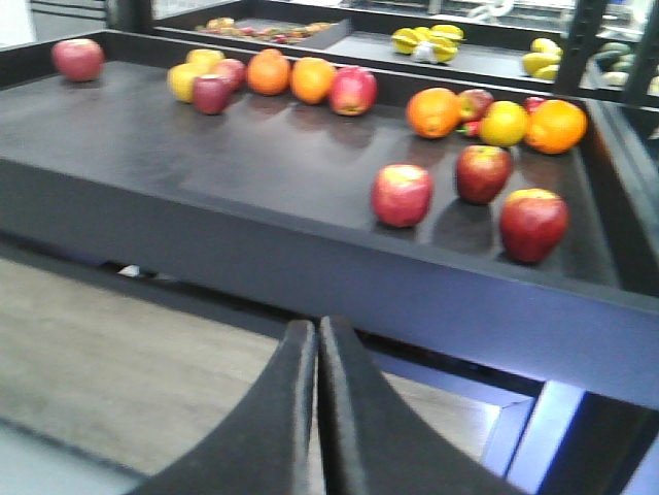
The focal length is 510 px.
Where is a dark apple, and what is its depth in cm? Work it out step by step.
Position in the image: (402, 193)
Opposite edges: (397, 226), (406, 164)
Size in the image = sqrt((406 - 397)^2 + (226 - 164)^2) = 63 px
Real size ≈ 8.2 cm
Depth = focal length * real size / size in the image = 510 * 8.2 / 63 = 66.4 cm
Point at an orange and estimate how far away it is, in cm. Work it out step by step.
Position in the image: (559, 124)
Opposite edges: (530, 120), (584, 134)
Size in the image = sqrt((584 - 530)^2 + (134 - 120)^2) = 56 px
Real size ≈ 9.6 cm
Depth = focal length * real size / size in the image = 510 * 9.6 / 56 = 87.4 cm
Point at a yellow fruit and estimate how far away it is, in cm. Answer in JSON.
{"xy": [505, 123], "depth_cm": 90.8}
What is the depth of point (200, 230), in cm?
55.0
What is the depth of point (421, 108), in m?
0.940
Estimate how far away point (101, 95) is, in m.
1.065
